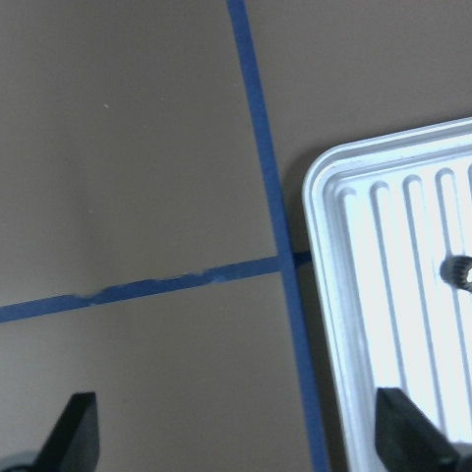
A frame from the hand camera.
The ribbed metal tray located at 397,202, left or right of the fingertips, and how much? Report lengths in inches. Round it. right by 4 inches
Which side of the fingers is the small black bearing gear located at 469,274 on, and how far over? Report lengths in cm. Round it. right by 15 centimetres
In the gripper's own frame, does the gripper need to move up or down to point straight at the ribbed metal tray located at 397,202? up
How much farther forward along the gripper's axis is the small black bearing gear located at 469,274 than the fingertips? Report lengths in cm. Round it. 11 centimetres
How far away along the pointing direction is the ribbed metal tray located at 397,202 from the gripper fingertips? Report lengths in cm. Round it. 12 centimetres
